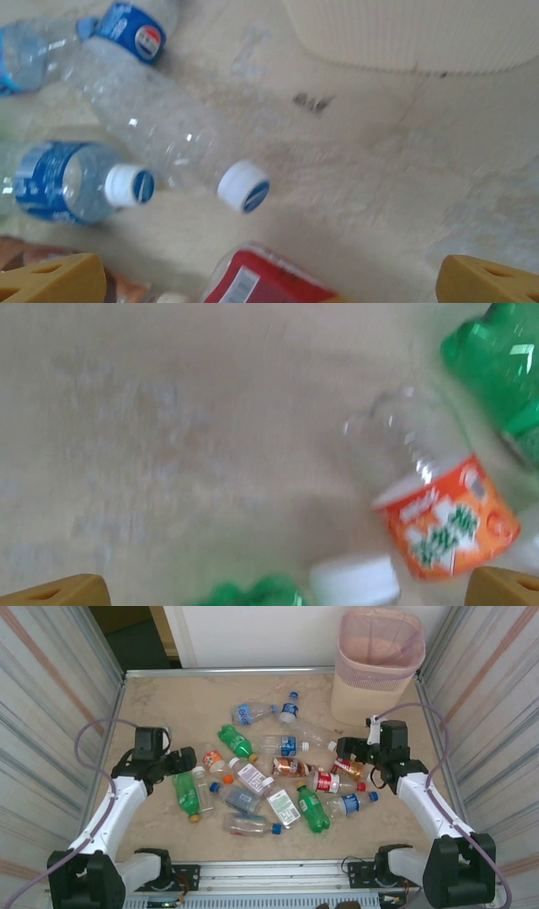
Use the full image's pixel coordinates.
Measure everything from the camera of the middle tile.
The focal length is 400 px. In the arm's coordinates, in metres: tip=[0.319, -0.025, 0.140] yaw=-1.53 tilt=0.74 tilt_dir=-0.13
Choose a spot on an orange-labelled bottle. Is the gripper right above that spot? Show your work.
Orange-labelled bottle: at (444, 526)
Where the gripper would land: (246, 568)
Gap right in the image ≈ 0.083 m
Gap up in the image ≈ 0.020 m
Image right, in the arm's axes = (cos(yaw), sin(yaw)) = (cos(-1.53), sin(-1.53)) = (0.041, -0.999)
Image up, in the arm's axes = (-sin(yaw), cos(yaw)) = (0.999, 0.041)
Move = gap right · image right + gap up · image up = 0.083 · (0.041, -0.999) + 0.020 · (0.999, 0.041) = (0.023, -0.082) m
New position = tip + move = (0.319, -0.025) + (0.023, -0.082) = (0.342, -0.107) m
Distance to move = √(0.023² + (-0.082)²) = 0.085 m
Lined up (within 0.02 m)? 0.085 ≥ 0.02, so no
